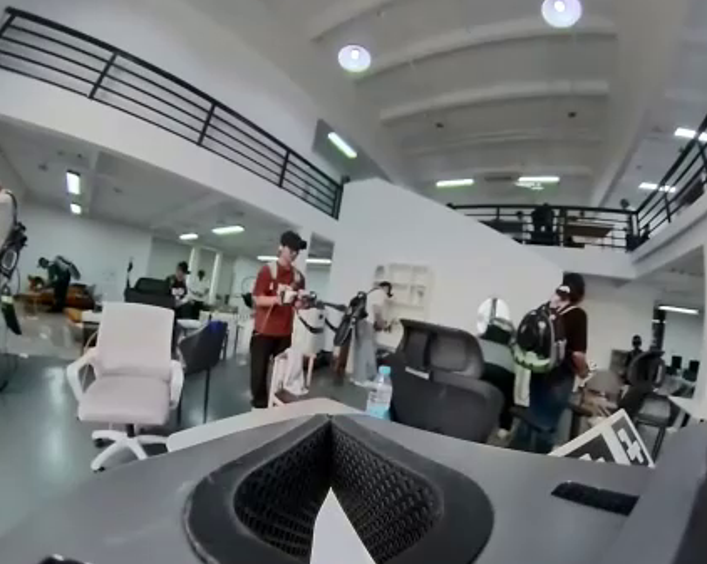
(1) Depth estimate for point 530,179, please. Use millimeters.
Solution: about 6361 millimeters
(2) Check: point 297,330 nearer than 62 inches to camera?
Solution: no
